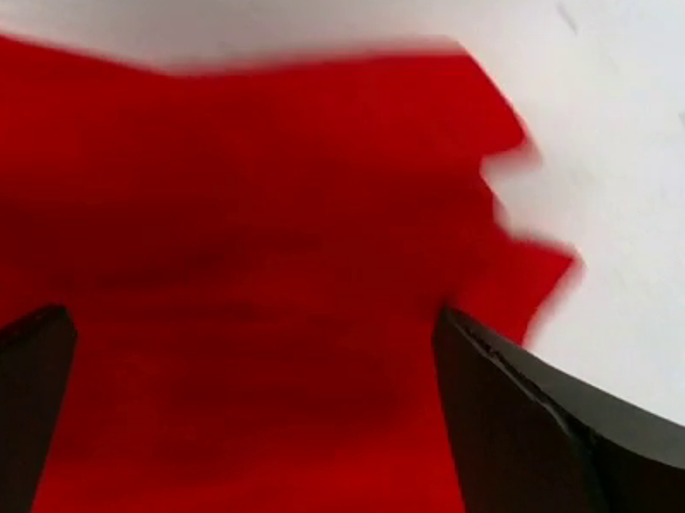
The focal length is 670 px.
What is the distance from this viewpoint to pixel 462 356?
0.13 metres

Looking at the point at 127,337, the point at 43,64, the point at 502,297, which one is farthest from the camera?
the point at 502,297

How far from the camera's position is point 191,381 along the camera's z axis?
177 millimetres

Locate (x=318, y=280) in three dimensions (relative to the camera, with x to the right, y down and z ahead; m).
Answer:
(-0.006, 0.006, 0.170)

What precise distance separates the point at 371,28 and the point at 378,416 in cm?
10.8

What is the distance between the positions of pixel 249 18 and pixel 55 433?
0.383 feet

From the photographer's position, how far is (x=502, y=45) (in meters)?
0.16

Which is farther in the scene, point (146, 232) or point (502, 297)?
point (502, 297)

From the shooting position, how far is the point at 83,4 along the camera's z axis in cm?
13.2

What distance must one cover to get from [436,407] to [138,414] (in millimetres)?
85

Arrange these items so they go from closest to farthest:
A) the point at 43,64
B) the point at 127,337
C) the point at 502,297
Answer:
the point at 43,64
the point at 127,337
the point at 502,297

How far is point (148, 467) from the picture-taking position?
7.30 inches

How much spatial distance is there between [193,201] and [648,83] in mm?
122

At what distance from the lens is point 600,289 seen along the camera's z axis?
0.688 feet

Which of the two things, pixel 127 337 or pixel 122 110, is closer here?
pixel 122 110

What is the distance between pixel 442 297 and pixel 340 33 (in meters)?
0.07

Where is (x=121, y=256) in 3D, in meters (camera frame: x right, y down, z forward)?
(-0.052, 0.000, 0.154)

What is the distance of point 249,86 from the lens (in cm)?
14.5

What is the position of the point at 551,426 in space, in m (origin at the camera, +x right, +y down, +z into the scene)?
(0.027, 0.022, 0.091)

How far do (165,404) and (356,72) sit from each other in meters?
0.10

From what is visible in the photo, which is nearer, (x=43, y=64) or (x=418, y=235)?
(x=43, y=64)

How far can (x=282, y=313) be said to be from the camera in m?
0.17

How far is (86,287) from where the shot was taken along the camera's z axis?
0.513 feet
